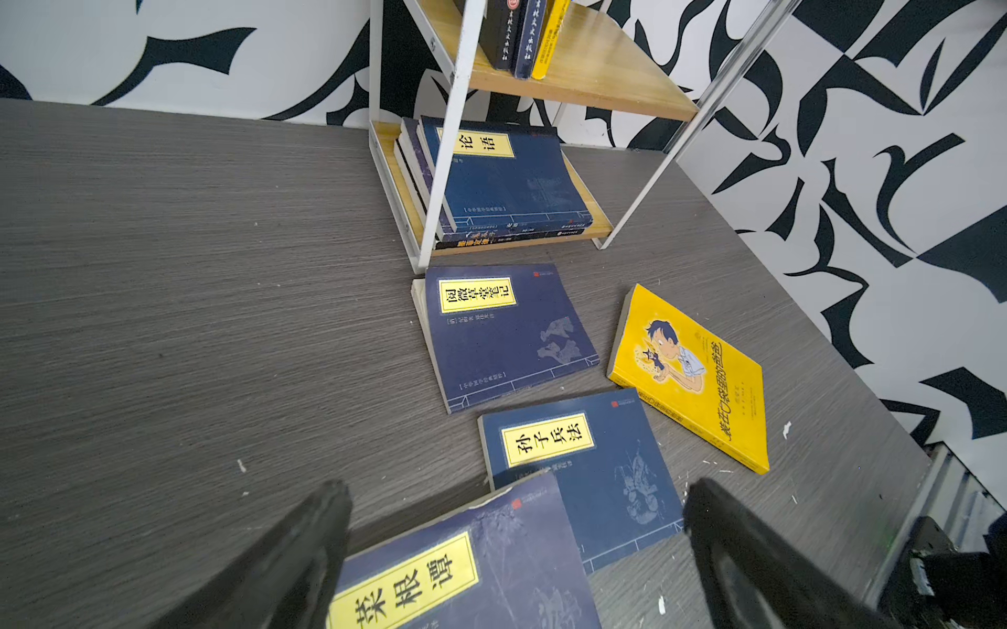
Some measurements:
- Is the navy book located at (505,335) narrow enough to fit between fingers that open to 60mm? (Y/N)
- N
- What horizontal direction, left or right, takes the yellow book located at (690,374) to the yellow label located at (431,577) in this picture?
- Left
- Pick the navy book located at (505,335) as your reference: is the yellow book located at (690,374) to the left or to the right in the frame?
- Right
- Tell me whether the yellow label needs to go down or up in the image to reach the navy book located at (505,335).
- Up
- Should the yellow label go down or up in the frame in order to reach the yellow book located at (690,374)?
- Up
